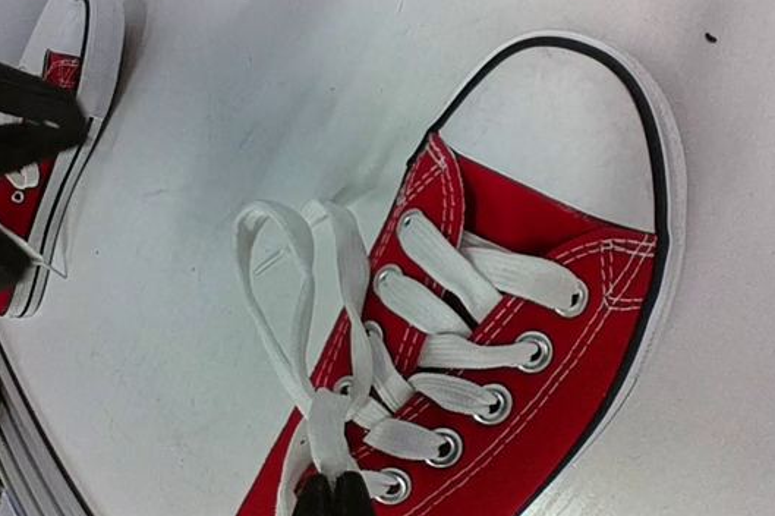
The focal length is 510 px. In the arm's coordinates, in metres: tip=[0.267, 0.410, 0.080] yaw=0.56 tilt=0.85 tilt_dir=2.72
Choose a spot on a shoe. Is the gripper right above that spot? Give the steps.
Shoe: pixel (495, 333)
Where the gripper would land: (348, 488)
Error right in the picture ≈ 0.021 m
Error up in the picture ≈ 0.032 m
Picture right, in the arm's axes = (cos(yaw), sin(yaw)) = (cos(0.56), sin(0.56)) = (0.847, 0.531)
Picture up, in the arm's axes = (-sin(yaw), cos(yaw)) = (-0.531, 0.847)
Move = error right · picture right + error up · picture up = 0.021 · (0.847, 0.531) + 0.032 · (-0.531, 0.847) = (0.001, 0.038) m
New position = tip + move = (0.267, 0.410) + (0.001, 0.038) = (0.268, 0.448) m
Length of the move = √(0.001² + 0.038²) = 0.038 m
Lined up (within 0.02 m)? 0.038 ≥ 0.02, so no
